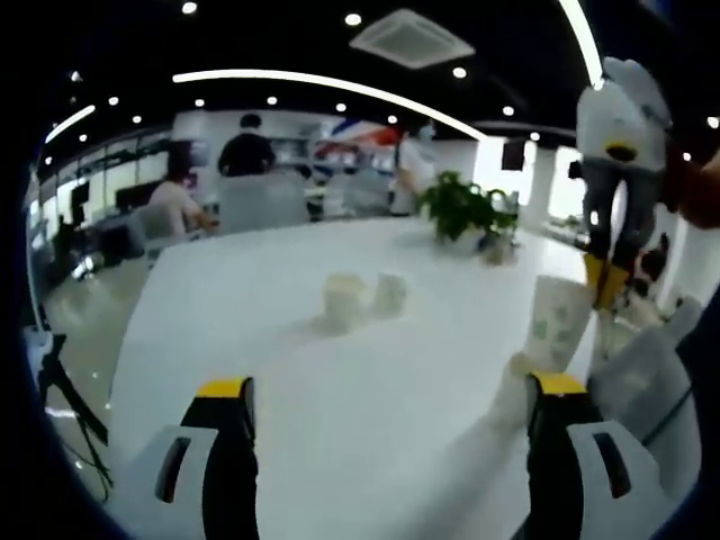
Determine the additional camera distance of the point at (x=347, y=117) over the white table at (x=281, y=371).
4374 mm
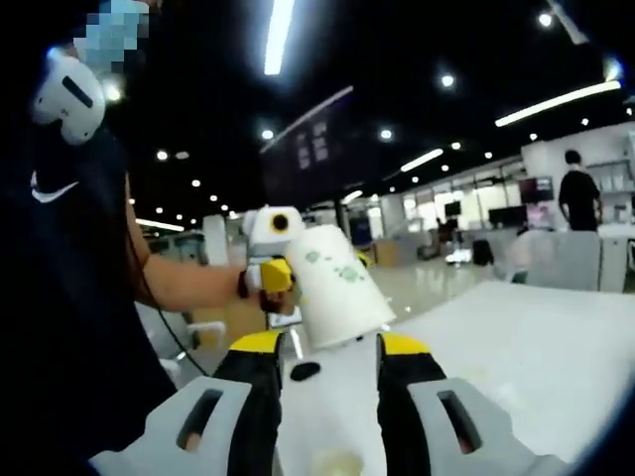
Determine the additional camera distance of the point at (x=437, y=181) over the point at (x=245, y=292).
5187 mm
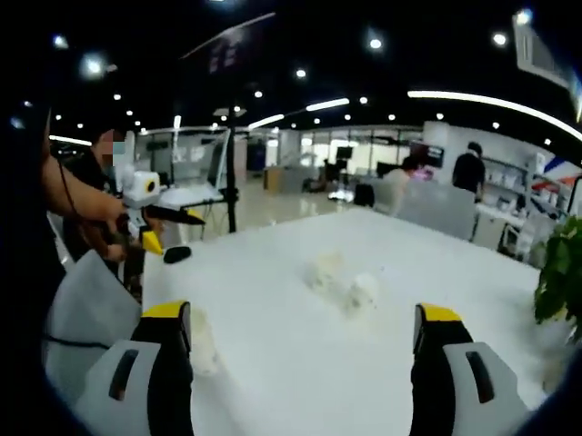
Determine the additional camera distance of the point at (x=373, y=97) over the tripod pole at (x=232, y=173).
2760 mm
